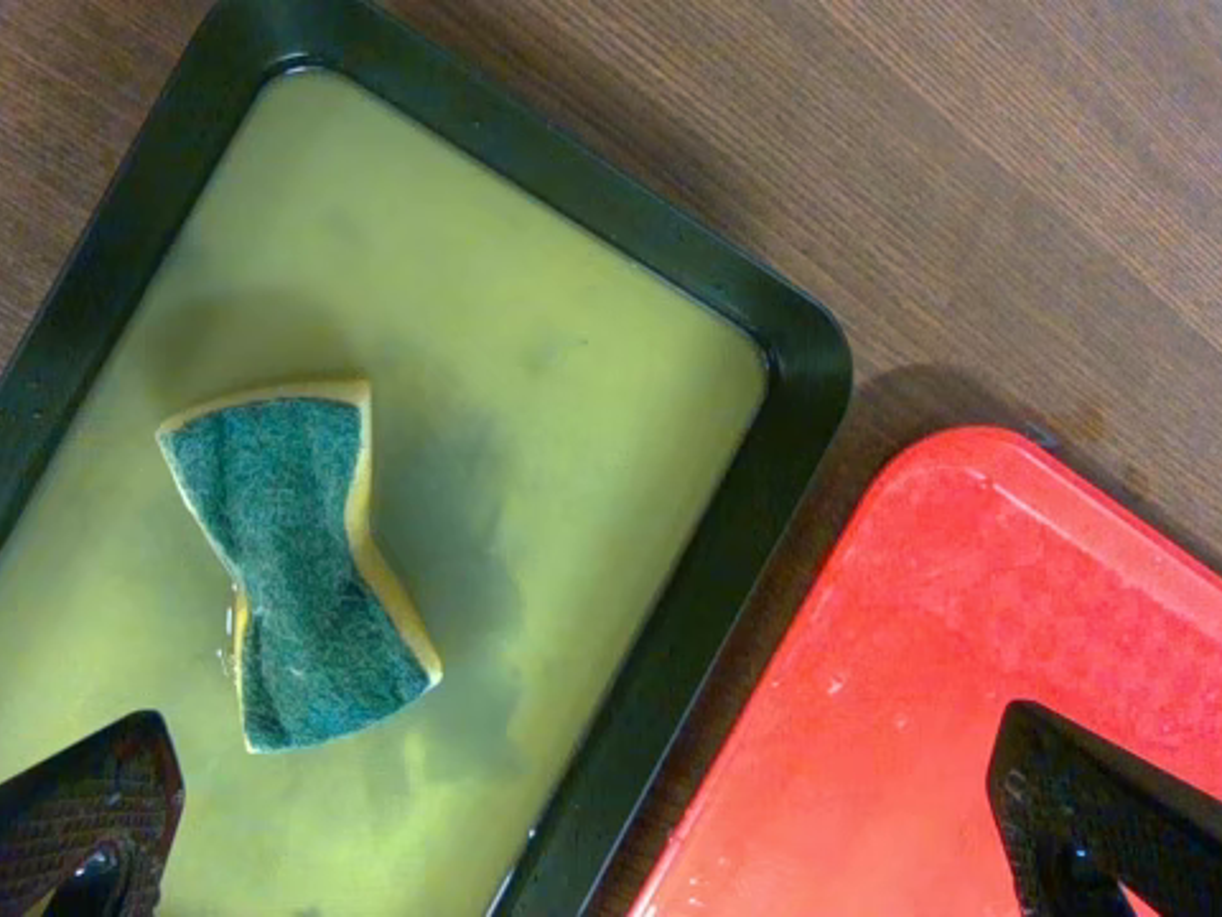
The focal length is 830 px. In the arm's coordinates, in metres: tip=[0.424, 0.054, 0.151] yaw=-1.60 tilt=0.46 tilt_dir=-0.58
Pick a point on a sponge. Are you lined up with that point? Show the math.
Sponge: pixel (268, 449)
Spot straight below the gripper: (456, 536)
Offset right in the picture ≈ -0.050 m
Offset up in the picture ≈ 0.028 m
Picture right, in the arm's axes = (cos(yaw), sin(yaw)) = (cos(-1.60), sin(-1.60)) = (-0.029, -1.000)
Picture up, in the arm's axes = (-sin(yaw), cos(yaw)) = (1.000, -0.029)
Move = offset right × picture right + offset up × picture up = -0.050 × (-0.029, -1.000) + 0.028 × (1.000, -0.029) = (0.029, 0.049) m
Goal = tip + move = (0.424, 0.054) + (0.029, 0.049) = (0.453, 0.103) m
Length of the move = √(0.029² + 0.049²) = 0.057 m
Lined up (within 0.02 m)? 0.057 ≥ 0.02, so no
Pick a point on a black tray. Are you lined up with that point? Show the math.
Black tray: pixel (263, 36)
Spot straight below the gripper: (456, 536)
Offset right in the picture ≈ -0.051 m
Offset up in the picture ≈ 0.134 m
Picture right, in the arm's axes = (cos(yaw), sin(yaw)) = (cos(-1.60), sin(-1.60)) = (-0.029, -1.000)
Picture up, in the arm's axes = (-sin(yaw), cos(yaw)) = (1.000, -0.029)
Move = offset right × picture right + offset up × picture up = -0.051 × (-0.029, -1.000) + 0.134 × (1.000, -0.029) = (0.135, 0.047) m
Goal = tip + move = (0.424, 0.054) + (0.135, 0.047) = (0.559, 0.101) m
Length of the move = √(0.135² + 0.047²) = 0.143 m
Lined up (within 0.02 m)? 0.143 ≥ 0.02, so no
